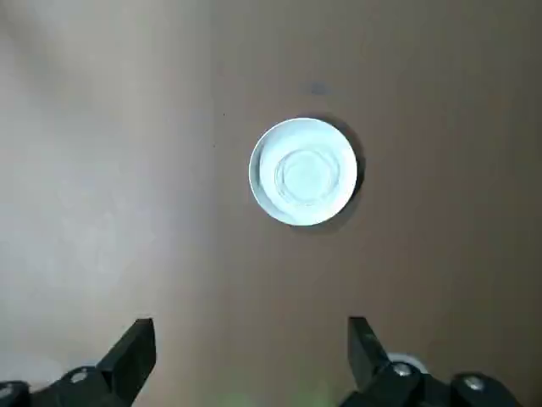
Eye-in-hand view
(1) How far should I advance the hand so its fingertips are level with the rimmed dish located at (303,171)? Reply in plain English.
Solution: The fingertips would come level with the rimmed dish located at (303,171) after a forward move of 429 mm.
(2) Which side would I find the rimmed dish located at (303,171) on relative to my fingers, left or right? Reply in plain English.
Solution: Aligning the TCP with the rimmed dish located at (303,171) requires a shift to the right.
